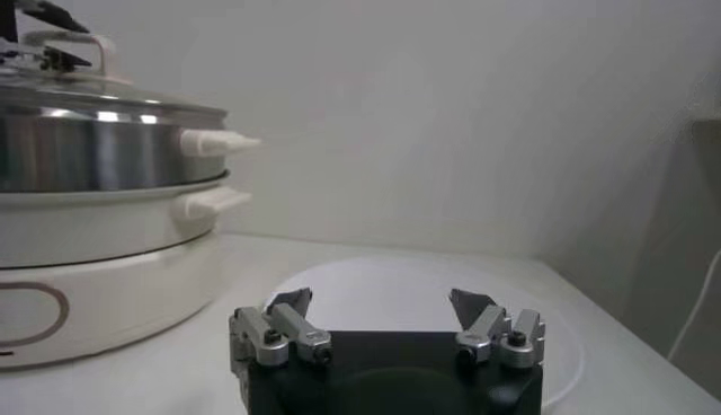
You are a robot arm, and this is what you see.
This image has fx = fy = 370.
Could you check which is nearer to the camera, point (521, 142) or the white plate at (383, 302)? Tell me briefly.
The white plate at (383, 302), I think.
Could you check which is nearer to the camera, point (429, 67) or point (105, 351)? Tell me briefly.
Point (105, 351), I think.
Could you check which is nearer to the camera, point (238, 125) or point (171, 289)? Tell me briefly.
Point (171, 289), I think.
Could you check which is nearer to the camera, point (89, 398) or point (410, 152)? Tell me briefly.
Point (89, 398), I think.
Using depth, how far is point (429, 67) from the white plate at (383, 302)? Answer in a sentence.
My estimate is 40.6 centimeters.
